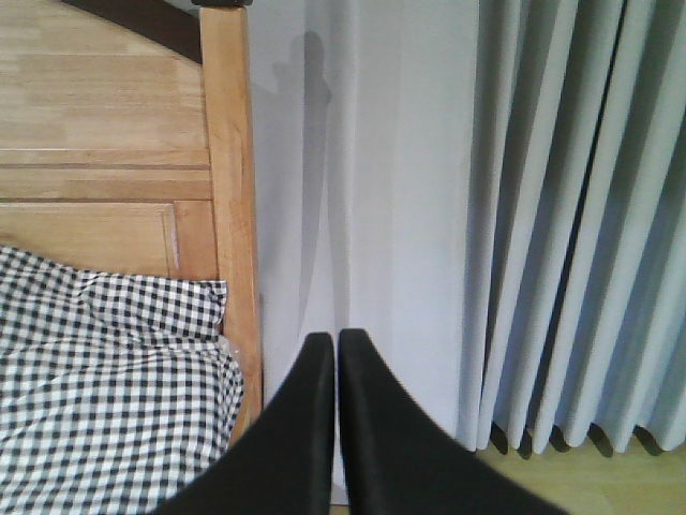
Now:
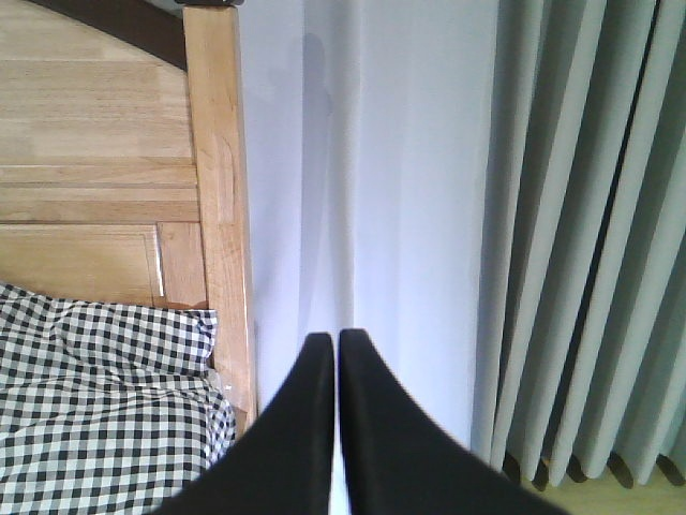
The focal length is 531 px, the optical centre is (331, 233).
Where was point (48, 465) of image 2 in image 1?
[82, 407]
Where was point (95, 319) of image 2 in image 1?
[118, 287]
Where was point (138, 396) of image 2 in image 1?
[158, 353]
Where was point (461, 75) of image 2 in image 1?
[447, 69]
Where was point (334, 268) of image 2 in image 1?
[333, 245]
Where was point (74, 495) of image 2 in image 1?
[105, 432]
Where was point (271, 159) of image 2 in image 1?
[275, 145]
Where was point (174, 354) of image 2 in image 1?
[188, 320]
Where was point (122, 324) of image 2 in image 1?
[142, 292]
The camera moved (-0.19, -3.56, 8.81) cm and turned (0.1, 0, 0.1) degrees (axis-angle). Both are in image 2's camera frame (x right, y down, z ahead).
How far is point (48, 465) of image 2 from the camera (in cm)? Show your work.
Match in image 1: (82, 407)
Lens distortion: small
With the camera's turn undone = (82, 407) rotated by (-0.1, 0, -0.1) degrees = (82, 408)
Shift in y = 408 − 465 = -57 px
Pixels from centre = 408 − 233 = 175 px
Depth = (focal length × move down − pixels from centre × move ahead) / shift = (531 × (-3.56) − 175 × 8.81) / (-57) = (-1890.36 − 1541.75) / (-57) = -3432.11 / (-57) = 60.2 cm
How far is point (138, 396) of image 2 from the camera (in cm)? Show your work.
Match in image 1: (158, 353)
Lens distortion: small
With the camera's turn undone = (158, 353) rotated by (-0.1, 0, -0.1) degrees = (158, 354)
Shift in y = 354 − 396 = -42 px
Pixels from centre = 354 − 233 = 121 px
Depth = (focal length × move down − pixels from centre × move ahead) / shift = (531 × (-3.56) − 121 × 8.81) / (-42) = (-1890.36 − 1066.01) / (-42) = -2956.37 / (-42) = 70.4 cm
